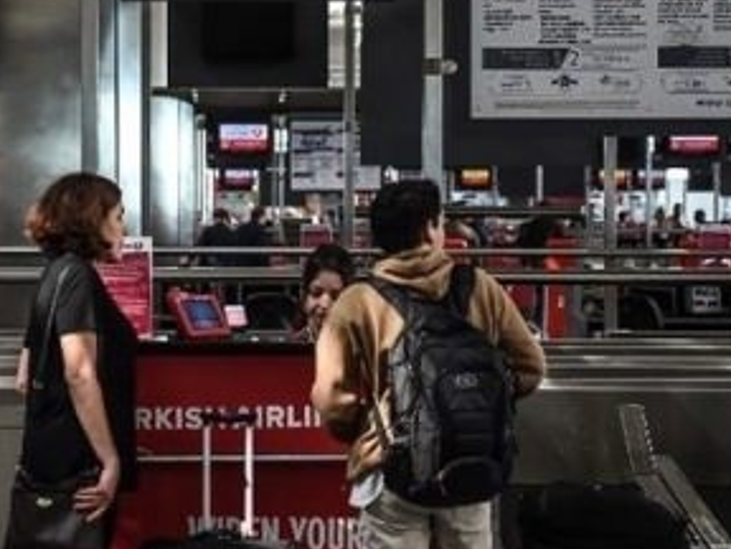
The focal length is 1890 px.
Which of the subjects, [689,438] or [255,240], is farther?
[255,240]

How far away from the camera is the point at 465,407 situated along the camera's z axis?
487cm

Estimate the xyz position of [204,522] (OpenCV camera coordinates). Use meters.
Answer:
(-0.51, 0.78, 5.97)

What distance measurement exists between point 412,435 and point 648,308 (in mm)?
10023

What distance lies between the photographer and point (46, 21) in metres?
11.8

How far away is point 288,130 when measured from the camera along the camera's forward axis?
91.3 ft

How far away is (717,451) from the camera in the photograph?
769 cm

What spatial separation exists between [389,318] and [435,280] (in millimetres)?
160

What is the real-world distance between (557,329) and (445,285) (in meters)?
9.18

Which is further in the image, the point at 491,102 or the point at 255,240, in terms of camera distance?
the point at 255,240

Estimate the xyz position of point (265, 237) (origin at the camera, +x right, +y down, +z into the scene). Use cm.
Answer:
(-90, -33, 1705)

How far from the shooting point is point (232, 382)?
607 cm

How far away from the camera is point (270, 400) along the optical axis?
6.09 m

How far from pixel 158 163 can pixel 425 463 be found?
11569 millimetres

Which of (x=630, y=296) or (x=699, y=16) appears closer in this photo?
(x=699, y=16)

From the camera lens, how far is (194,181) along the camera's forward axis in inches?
848

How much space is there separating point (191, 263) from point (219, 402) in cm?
929

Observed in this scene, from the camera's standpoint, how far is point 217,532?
5.38 meters

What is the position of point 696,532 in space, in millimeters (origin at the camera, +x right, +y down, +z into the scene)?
(1170, 911, 6778)

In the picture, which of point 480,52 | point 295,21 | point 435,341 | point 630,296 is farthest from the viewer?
point 630,296

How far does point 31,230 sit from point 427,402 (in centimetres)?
125

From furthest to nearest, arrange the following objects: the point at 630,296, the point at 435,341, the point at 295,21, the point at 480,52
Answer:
the point at 630,296 → the point at 295,21 → the point at 480,52 → the point at 435,341

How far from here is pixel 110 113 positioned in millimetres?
11816
